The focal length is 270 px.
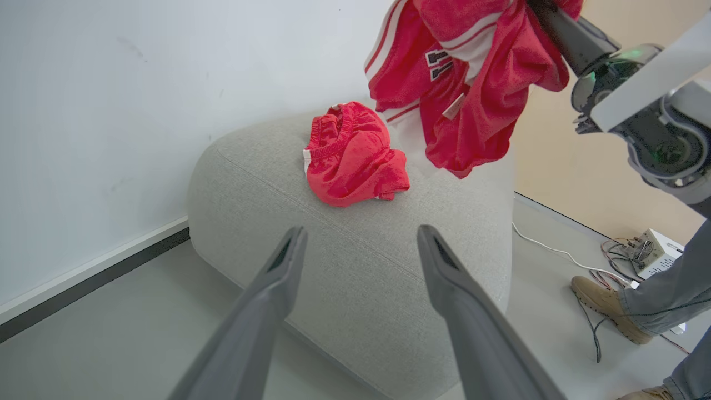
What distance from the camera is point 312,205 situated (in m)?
0.389

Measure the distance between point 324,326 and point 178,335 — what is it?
301 mm

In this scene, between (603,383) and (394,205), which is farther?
(603,383)

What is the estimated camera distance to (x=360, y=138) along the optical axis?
1.346 ft

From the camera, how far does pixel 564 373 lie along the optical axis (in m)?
0.706

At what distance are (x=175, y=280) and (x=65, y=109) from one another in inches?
14.72

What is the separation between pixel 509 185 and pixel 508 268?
24.6cm

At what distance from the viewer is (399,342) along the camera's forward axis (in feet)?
1.187

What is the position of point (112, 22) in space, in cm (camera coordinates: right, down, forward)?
(-33.3, -25.8, 34.7)

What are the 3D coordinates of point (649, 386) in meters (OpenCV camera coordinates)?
(0.863, 0.518, 0.733)

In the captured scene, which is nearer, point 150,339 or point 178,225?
point 150,339

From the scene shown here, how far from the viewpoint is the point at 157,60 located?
0.421 meters

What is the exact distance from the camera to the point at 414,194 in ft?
1.432

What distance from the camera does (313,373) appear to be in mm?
517

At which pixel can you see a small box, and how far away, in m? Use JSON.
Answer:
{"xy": [647, 252], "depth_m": 1.260}

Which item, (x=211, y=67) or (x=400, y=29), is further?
(x=211, y=67)

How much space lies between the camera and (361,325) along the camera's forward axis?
379 mm

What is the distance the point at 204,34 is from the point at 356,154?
360mm

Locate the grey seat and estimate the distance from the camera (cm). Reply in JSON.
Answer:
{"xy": [361, 278], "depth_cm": 36.0}
